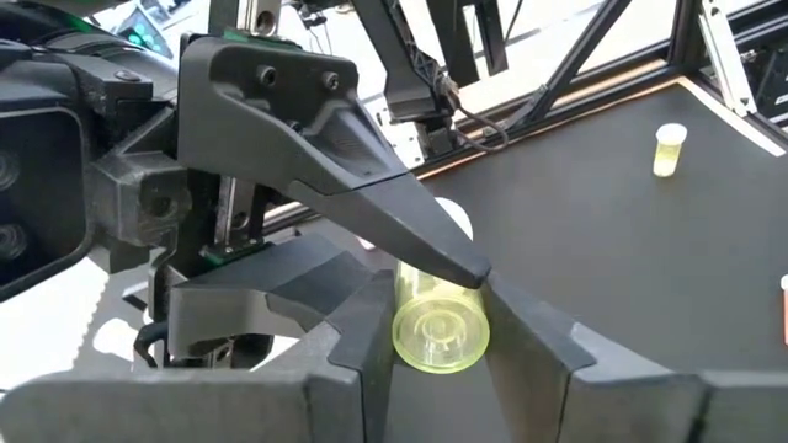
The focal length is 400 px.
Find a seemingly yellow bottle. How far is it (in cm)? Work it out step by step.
Pixel: (441, 326)
Edges: (438, 373), (444, 281)
Span in pixels = √((444 − 438)² + (373 − 281)²) = 92 px
Actual span ≈ 2.2 cm
Depth = focal length × actual span / span in pixels = 400 × 2.2 / 92 = 9.6 cm
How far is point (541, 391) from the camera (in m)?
0.067
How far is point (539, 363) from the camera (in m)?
0.067
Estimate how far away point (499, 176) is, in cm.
56.2
